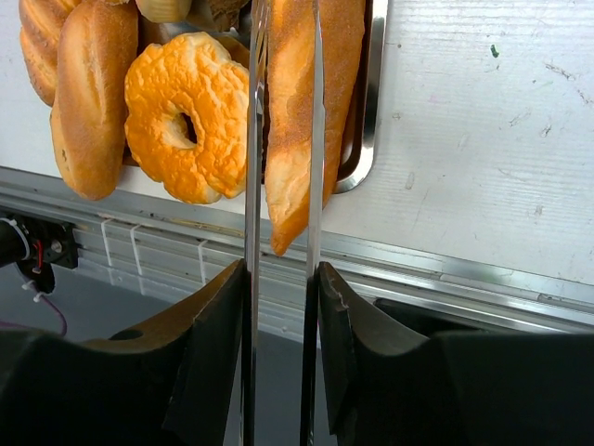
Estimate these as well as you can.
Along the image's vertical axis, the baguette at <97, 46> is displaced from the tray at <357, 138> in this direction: up.
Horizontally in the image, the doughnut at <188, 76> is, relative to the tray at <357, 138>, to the left.
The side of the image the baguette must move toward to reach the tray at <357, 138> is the right.
